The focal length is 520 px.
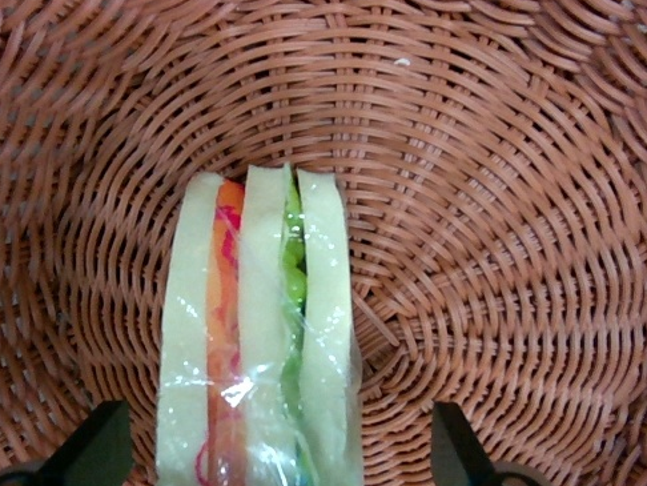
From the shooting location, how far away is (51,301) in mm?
195

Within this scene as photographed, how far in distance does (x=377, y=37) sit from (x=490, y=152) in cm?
5.0

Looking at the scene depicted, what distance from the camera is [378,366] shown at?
18.5 centimetres

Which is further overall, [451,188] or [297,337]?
[451,188]

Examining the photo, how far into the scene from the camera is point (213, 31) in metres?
0.16

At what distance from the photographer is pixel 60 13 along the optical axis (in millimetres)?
139

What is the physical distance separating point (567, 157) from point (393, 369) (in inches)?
3.64

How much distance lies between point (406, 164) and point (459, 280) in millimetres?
43

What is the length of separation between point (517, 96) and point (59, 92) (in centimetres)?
14.0

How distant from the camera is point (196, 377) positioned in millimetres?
127

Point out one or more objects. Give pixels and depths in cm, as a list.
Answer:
- sandwich [261,372]: 12.7 cm
- basket [531,184]: 16.3 cm

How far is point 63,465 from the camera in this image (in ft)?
0.38

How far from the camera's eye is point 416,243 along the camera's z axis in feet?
0.57

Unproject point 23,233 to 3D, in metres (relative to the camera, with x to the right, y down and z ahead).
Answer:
(-0.106, -0.003, 0.181)

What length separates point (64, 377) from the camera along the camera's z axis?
0.20 meters

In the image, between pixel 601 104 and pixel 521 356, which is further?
pixel 521 356

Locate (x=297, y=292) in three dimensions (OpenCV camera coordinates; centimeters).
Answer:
(-0.7, 1.3, 13.8)

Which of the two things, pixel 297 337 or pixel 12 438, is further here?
pixel 12 438
